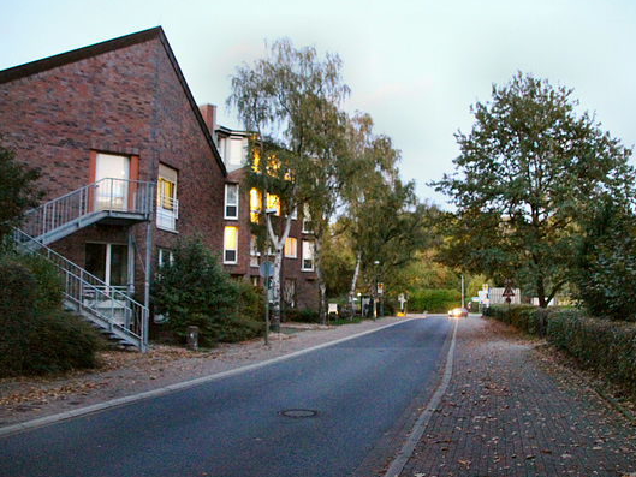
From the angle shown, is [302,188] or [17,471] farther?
[302,188]

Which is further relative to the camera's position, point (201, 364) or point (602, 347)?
point (201, 364)

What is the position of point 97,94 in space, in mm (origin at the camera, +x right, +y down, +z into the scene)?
(-6910, -4535, 20439)

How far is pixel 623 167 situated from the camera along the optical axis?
24866 mm

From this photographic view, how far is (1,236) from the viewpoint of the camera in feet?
45.0

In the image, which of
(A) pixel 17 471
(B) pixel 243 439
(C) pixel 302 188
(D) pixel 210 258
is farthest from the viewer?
(C) pixel 302 188

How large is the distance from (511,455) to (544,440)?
2.98ft

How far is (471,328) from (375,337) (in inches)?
380

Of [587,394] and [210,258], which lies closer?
[587,394]

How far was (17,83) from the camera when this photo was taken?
1967cm

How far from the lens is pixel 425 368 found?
15593 millimetres

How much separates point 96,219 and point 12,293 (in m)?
6.29

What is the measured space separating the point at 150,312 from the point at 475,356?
1022 cm

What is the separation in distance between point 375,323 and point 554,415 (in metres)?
35.1

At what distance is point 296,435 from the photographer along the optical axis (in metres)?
7.97

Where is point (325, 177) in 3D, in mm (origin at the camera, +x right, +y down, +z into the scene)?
(346, -2902, 30441)

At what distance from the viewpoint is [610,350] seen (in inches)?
430

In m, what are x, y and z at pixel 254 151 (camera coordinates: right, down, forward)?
(-2.92, -3.98, 29.67)

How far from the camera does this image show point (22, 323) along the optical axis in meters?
12.1

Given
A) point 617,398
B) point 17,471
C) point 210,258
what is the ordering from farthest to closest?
point 210,258, point 617,398, point 17,471

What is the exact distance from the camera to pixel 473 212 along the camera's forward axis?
1063 inches

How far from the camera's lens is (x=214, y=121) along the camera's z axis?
4050 cm

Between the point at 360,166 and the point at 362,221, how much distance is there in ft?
31.1
